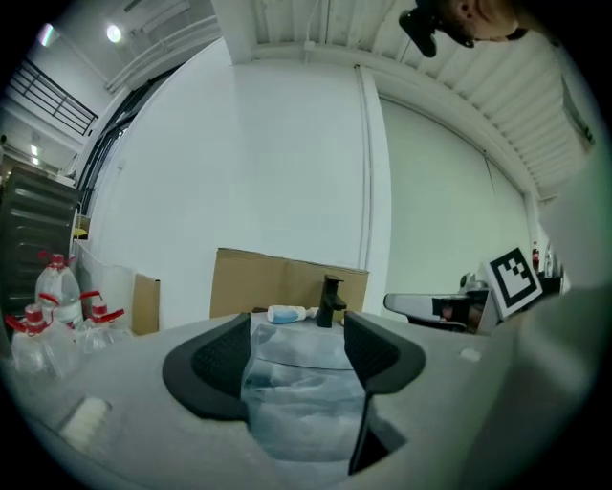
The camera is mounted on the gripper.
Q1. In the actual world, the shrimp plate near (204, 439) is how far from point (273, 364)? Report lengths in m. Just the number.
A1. not in the image

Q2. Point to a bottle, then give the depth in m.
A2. (284, 314), 0.409 m

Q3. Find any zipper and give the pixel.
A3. can't see any zipper

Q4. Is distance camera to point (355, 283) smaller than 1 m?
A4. yes

